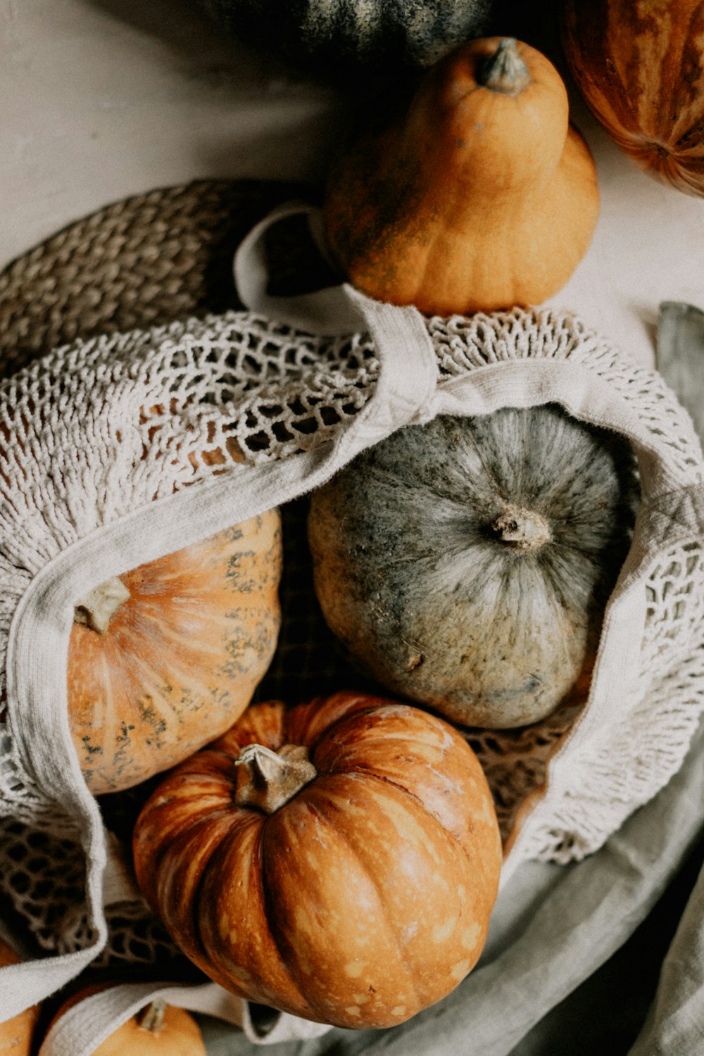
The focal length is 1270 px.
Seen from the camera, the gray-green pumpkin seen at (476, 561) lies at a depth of 60.5 cm.
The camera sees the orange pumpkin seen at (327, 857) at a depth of 56.0 cm.
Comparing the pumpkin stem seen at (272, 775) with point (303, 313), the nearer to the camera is the pumpkin stem seen at (272, 775).
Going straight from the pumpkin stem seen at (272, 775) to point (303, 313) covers 24.7 cm.
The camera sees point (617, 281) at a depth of 70.4 cm.
